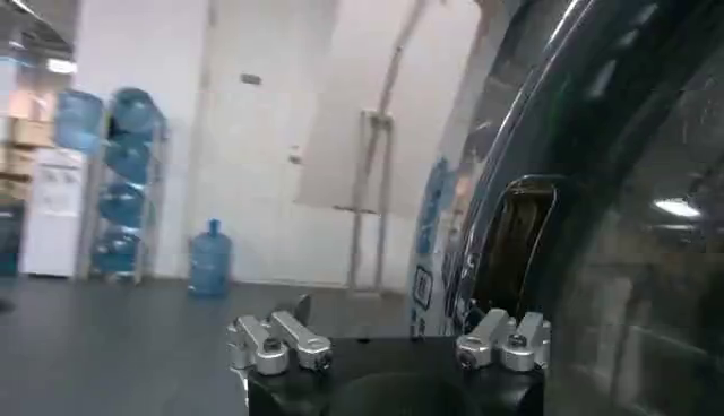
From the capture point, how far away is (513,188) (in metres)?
0.20
